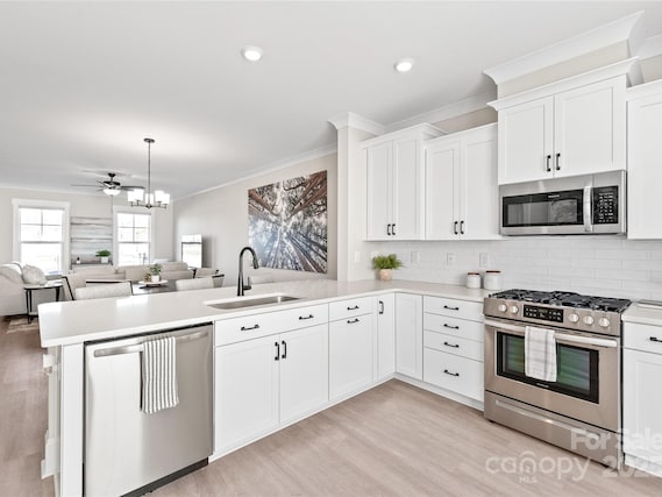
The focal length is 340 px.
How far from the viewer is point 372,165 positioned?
3720 millimetres

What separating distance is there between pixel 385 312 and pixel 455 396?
0.86 m

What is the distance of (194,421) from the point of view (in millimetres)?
1856

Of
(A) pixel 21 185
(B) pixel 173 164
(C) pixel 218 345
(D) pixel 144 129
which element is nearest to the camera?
(C) pixel 218 345

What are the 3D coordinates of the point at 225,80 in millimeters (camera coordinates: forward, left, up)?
(2866, 903, 1422)

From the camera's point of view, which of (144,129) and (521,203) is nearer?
(521,203)

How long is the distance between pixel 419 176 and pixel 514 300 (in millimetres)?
1464

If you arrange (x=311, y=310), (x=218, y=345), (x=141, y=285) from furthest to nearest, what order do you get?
1. (x=141, y=285)
2. (x=311, y=310)
3. (x=218, y=345)

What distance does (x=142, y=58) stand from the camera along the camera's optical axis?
8.16 feet

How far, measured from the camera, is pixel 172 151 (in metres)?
4.96

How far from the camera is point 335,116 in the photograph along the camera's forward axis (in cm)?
371

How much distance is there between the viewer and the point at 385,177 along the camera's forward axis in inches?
142

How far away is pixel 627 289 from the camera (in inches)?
97.3

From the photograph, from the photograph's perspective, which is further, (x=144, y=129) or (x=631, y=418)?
(x=144, y=129)

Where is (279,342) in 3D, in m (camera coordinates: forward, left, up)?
(2.27, 0.35, -0.63)

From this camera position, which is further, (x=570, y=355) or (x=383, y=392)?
(x=383, y=392)

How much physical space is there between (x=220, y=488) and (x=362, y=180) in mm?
3007

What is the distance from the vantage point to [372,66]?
269 cm

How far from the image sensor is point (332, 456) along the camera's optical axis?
208 centimetres

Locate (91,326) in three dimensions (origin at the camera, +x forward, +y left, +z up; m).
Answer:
(1.64, 1.18, -0.38)

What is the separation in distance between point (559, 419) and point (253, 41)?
316 cm

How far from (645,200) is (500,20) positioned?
1.42 m

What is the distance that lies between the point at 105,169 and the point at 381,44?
222 inches
